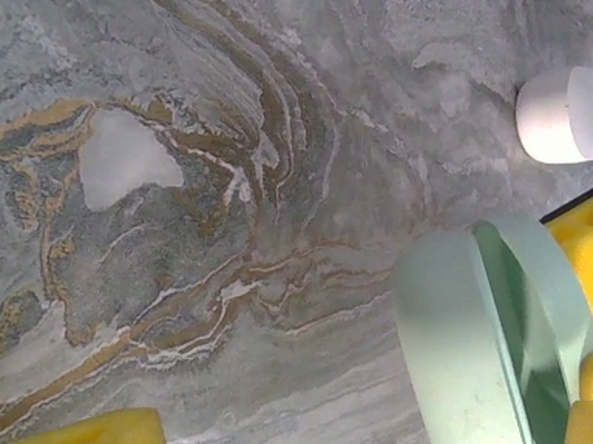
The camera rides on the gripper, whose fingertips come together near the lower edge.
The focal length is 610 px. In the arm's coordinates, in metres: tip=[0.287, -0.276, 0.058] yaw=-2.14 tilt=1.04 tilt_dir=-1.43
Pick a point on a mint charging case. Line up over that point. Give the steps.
Mint charging case: at (470, 364)
Spot straight below the gripper: (185, 407)
Error right in the picture: about 0.020 m
Error up in the picture: about 0.009 m
Picture right, in the arm's axes = (cos(yaw), sin(yaw)) = (cos(-2.14), sin(-2.14)) = (-0.539, -0.842)
Picture up, in the arm's axes = (-sin(yaw), cos(yaw)) = (0.842, -0.539)
Move = error right * picture right + error up * picture up = 0.020 * (-0.539, -0.842) + 0.009 * (0.842, -0.539) = (-0.003, -0.022) m
New position = tip + move = (0.287, -0.276) + (-0.003, -0.022) = (0.284, -0.298) m
Length of the move = sqrt((-0.003)^2 + (-0.022)^2) = 0.022 m
Already lined up (within 0.02 m)? 0.022 >= 0.02, so no
